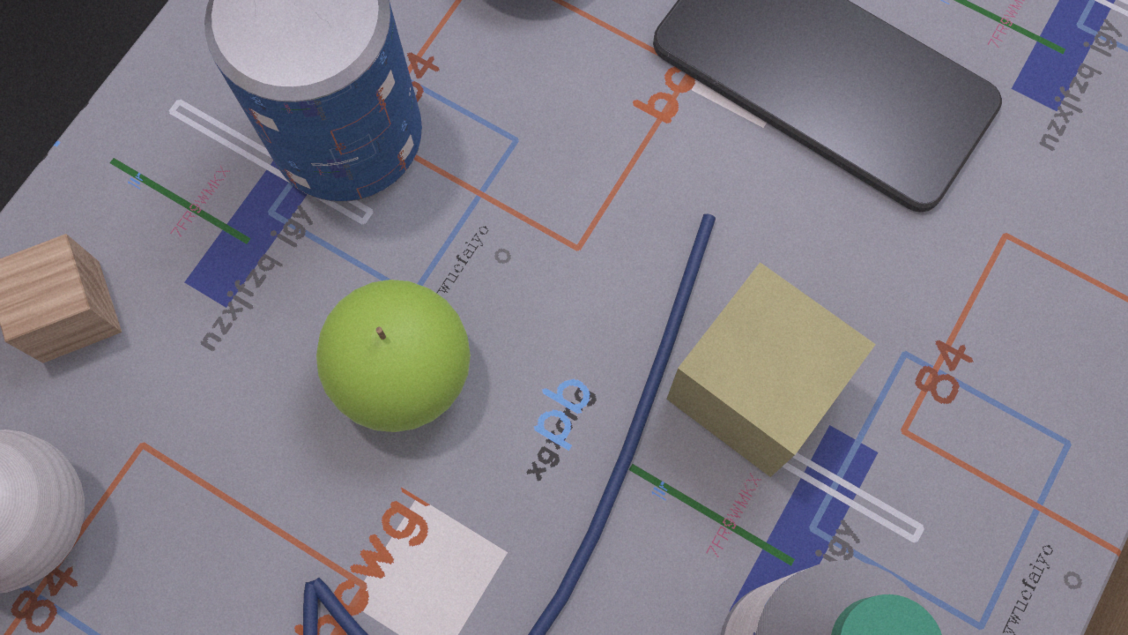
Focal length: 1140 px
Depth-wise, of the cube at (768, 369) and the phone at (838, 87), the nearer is the cube.
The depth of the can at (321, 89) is 0.44 meters.
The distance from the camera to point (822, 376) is 0.46 meters.
